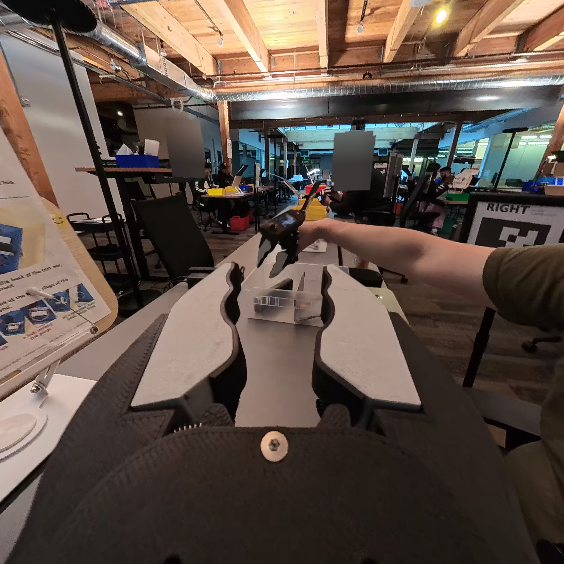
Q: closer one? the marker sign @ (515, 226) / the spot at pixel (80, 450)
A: Pretty sure it's the spot at pixel (80, 450).
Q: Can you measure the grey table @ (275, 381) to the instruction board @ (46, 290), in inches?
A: Straight line: 15.2 in.
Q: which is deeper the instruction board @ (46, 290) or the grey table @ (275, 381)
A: My answer is the grey table.
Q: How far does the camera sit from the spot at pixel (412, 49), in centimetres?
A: Around 458.8 cm.
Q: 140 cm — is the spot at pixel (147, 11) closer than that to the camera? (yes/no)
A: no
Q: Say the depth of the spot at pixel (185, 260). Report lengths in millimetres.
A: Looks like 1118 mm.
